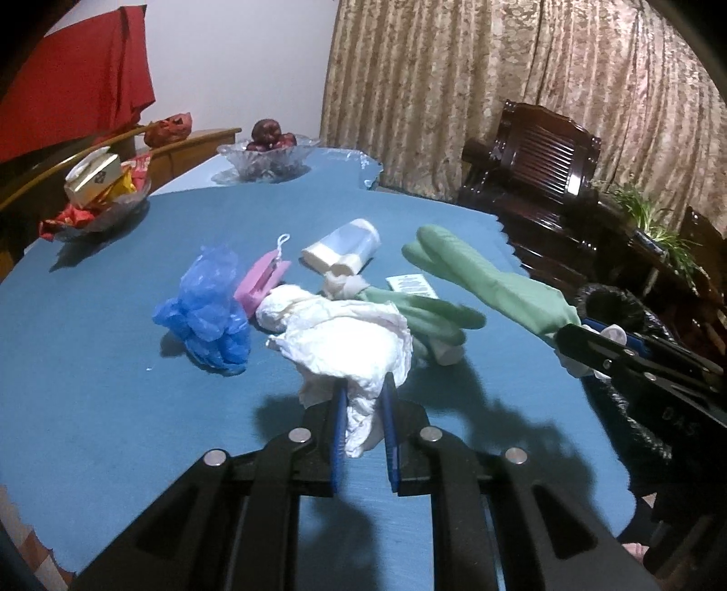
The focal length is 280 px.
Query: Which is closest to the camera between the tipped paper cup seen at 343,246 and the spot at pixel 424,346?
Result: The spot at pixel 424,346
Query: Can you tell how far the pink mask seen at 261,282 is from the camera in cm?
Result: 25.7 centimetres
Query: Depth check: is the crumpled white tissue seen at 346,337 in front of the blue plastic bag seen at 207,309 from the camera's point of view?
Result: Yes
Query: Would you say the spot at pixel 223,498 is behind the spot at pixel 336,368, depth-wise, from the camera's view?
Result: No
Query: Depth to the spot at pixel 441,373, please. Report lengths in cm.
Result: 23.7 centimetres
Query: i need the depth for the spot at pixel 552,252
Report lengths in cm.
Result: 109.5 centimetres
Query: I'd like to know which is nearer the camera: the spot at pixel 393,363 or the spot at pixel 208,172.
Result: The spot at pixel 393,363
